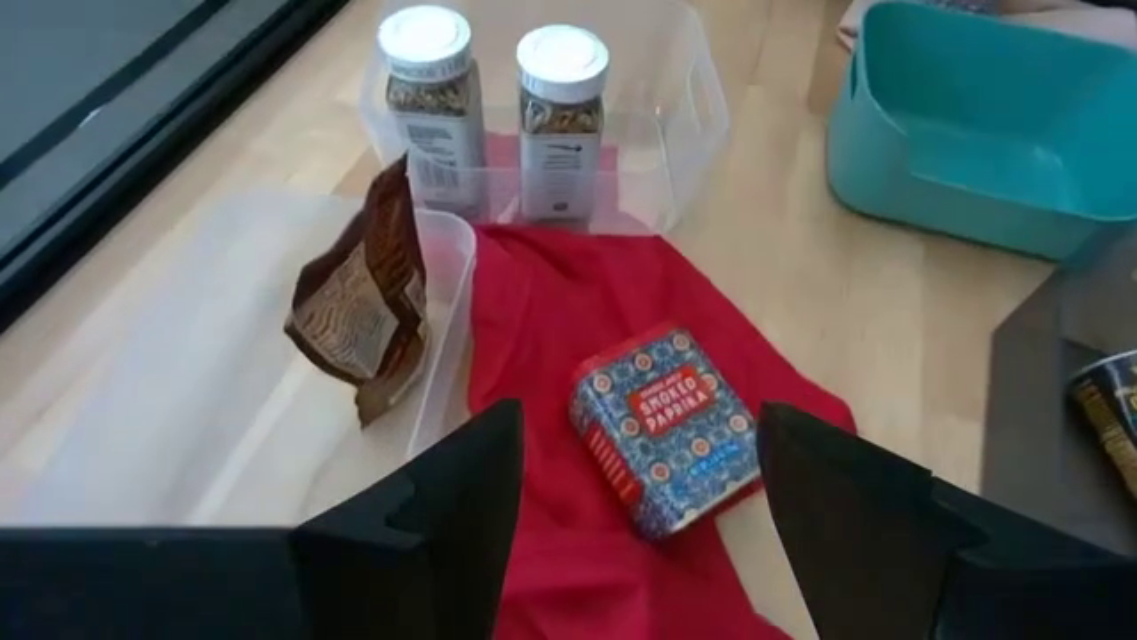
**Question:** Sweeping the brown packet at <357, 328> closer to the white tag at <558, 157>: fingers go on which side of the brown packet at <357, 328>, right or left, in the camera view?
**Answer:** left

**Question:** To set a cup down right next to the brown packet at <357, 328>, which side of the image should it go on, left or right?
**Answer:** left

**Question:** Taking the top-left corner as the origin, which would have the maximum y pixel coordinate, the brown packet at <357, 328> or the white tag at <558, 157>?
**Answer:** the brown packet

